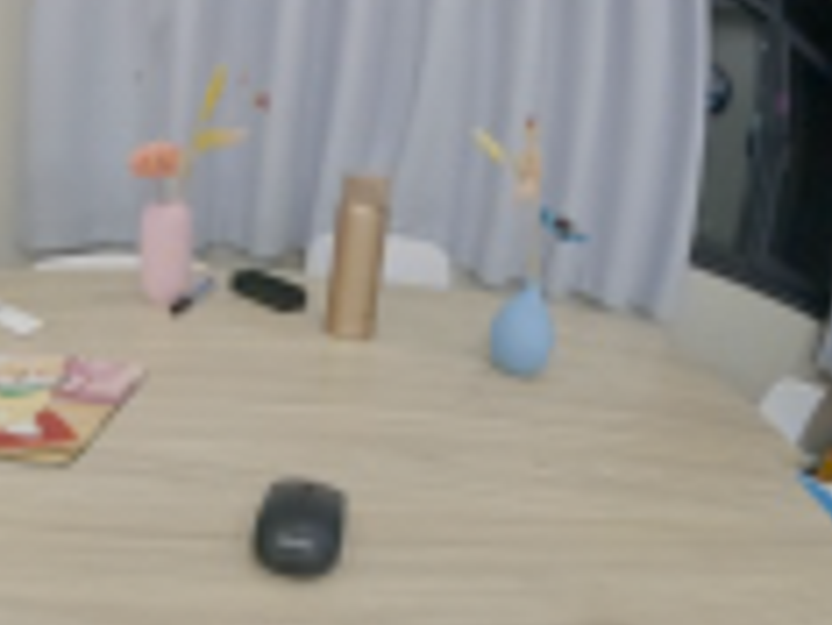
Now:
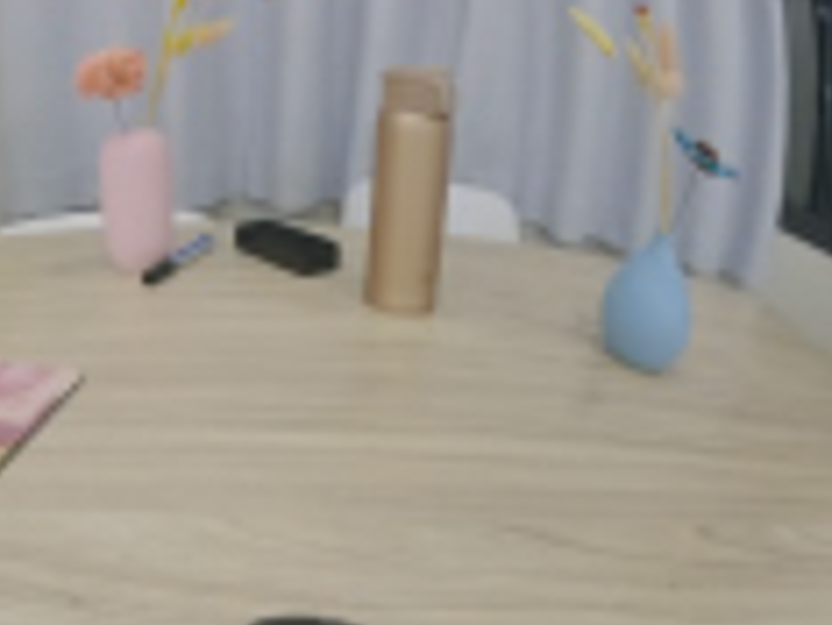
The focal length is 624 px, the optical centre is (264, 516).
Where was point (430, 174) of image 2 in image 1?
[372, 246]
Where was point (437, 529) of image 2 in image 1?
[366, 453]
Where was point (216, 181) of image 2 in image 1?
[203, 227]
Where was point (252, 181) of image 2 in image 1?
[232, 228]
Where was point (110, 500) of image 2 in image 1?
[183, 435]
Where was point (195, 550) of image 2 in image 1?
[236, 457]
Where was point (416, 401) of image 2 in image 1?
[356, 391]
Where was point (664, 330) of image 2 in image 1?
[530, 348]
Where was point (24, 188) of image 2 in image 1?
[44, 226]
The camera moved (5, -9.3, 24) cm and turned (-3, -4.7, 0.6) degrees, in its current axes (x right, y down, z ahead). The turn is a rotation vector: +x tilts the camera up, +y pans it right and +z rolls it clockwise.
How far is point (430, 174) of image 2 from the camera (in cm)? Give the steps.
Match in image 1: (372, 246)
Lens distortion: too large to triangulate
Depth ≈ 43.1 cm
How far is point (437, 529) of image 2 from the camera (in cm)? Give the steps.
Match in image 1: (366, 453)
Lens distortion: small
With the camera's turn undone = (366, 453) rotated by (3, 4.7, -0.6) degrees = (419, 417)
Parallax in y = 417 − 529 = -112 px
Pixels from centre = 417 − 516 = -99 px
Depth = (focal length × move down − pixels from centre × move ahead) / parallax = (624 × (-9.3) − (-99) × 24) / (-112) = (-5803.2 − (-2376)) / (-112) = -3427.2 / (-112) = 30.6 cm
